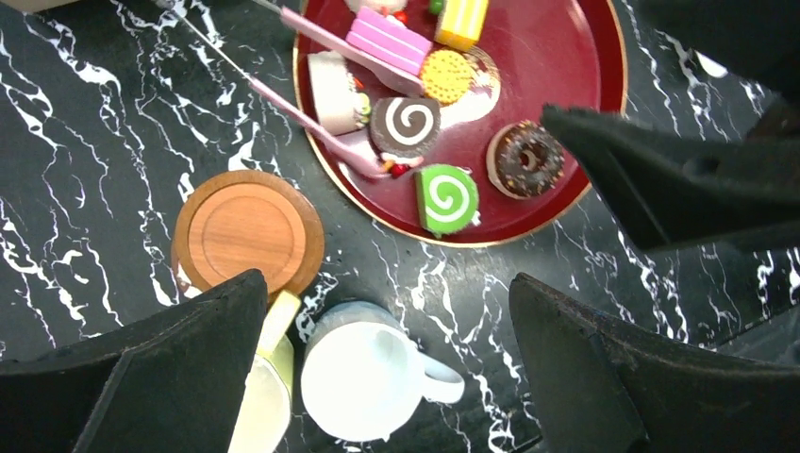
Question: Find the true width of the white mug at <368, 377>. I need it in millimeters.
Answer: 93

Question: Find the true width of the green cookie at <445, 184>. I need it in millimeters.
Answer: 51

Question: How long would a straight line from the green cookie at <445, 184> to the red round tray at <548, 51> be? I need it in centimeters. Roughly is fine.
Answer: 17

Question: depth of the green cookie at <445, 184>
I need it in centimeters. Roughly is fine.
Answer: 34

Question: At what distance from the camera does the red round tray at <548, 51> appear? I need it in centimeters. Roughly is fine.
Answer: 39

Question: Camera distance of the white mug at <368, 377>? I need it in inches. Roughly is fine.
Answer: 12

